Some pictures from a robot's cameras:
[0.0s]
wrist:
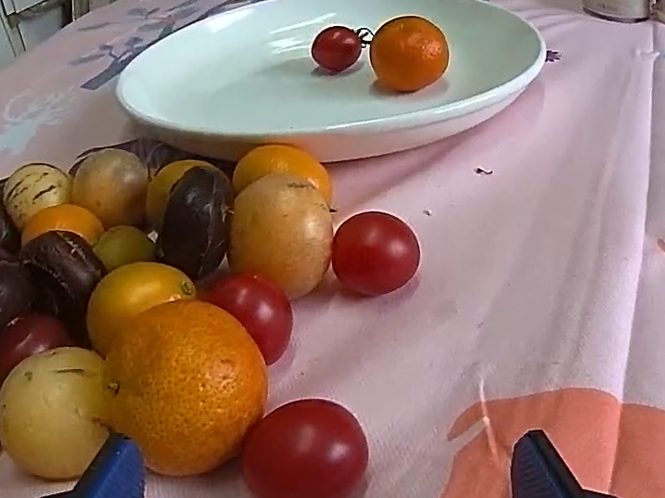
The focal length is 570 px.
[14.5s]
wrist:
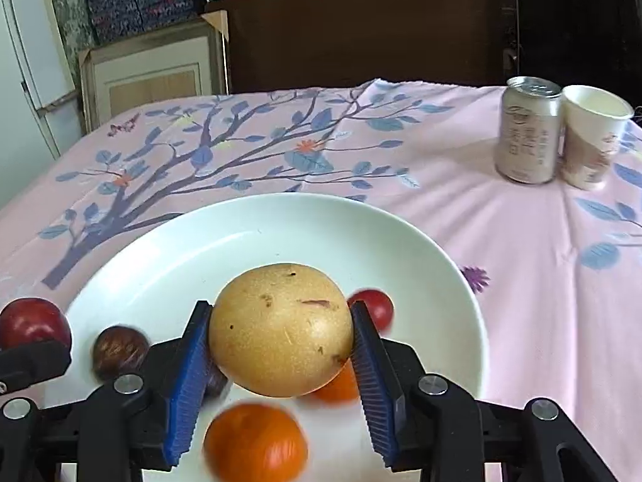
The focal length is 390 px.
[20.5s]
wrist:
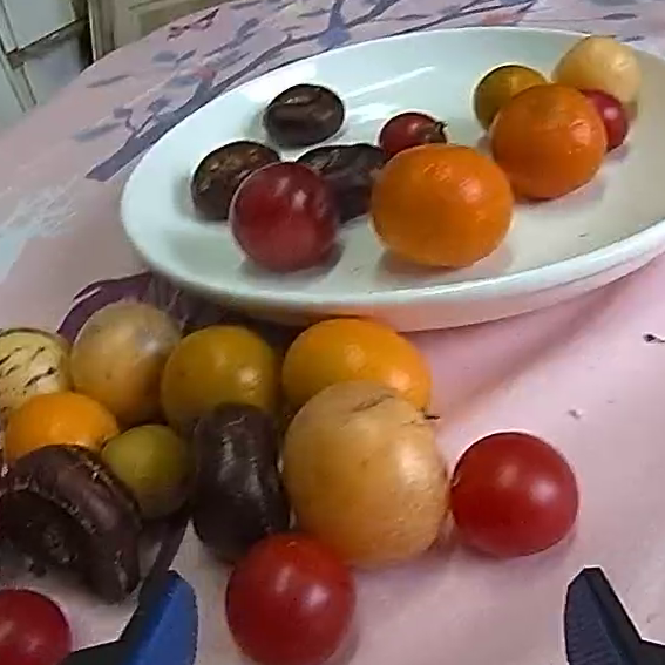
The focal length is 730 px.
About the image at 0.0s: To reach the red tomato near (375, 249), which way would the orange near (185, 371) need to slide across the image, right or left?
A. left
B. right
B.
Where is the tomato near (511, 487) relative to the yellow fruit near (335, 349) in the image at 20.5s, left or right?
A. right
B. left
A.
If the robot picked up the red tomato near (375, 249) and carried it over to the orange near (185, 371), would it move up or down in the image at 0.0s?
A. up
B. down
B.
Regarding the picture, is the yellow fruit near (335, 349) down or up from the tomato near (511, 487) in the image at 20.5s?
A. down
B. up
B.
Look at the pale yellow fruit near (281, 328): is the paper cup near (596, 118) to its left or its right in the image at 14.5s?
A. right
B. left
A.
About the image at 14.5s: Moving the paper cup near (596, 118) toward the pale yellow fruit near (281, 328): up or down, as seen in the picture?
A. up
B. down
B.
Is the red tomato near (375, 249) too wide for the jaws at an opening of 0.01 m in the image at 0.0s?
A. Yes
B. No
A.
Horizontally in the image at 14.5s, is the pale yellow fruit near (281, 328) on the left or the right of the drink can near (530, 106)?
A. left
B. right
A.
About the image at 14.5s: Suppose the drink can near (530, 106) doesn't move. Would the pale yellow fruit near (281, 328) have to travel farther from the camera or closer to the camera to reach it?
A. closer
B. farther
B.
